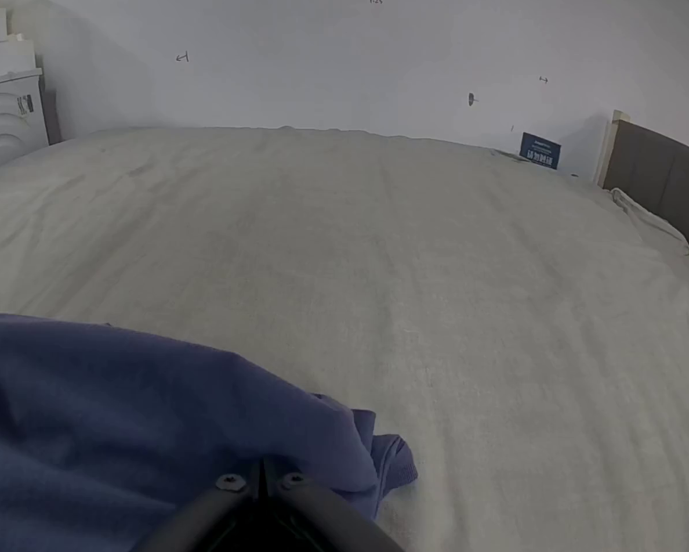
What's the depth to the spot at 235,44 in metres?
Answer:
Depth: 0.90 metres.
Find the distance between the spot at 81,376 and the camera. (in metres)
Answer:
Close to 0.10 metres.
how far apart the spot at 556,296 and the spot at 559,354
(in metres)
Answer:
0.08 metres or so.
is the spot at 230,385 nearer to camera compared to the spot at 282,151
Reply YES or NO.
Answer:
YES.
